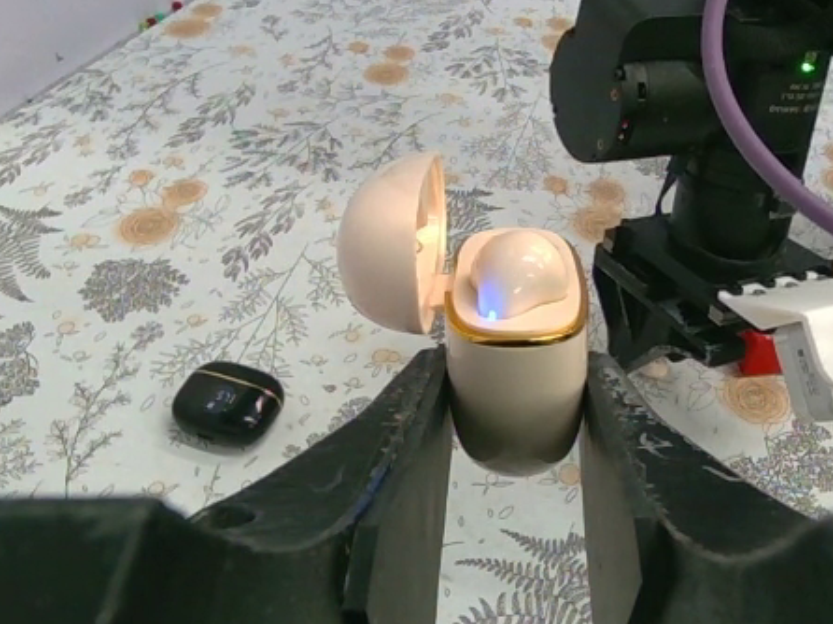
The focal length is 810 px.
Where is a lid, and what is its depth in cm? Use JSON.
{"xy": [391, 238], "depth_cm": 11.7}
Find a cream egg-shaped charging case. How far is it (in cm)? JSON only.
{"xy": [507, 294], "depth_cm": 12.1}
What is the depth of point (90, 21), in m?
0.710
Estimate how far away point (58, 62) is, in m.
0.689
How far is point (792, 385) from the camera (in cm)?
33.5
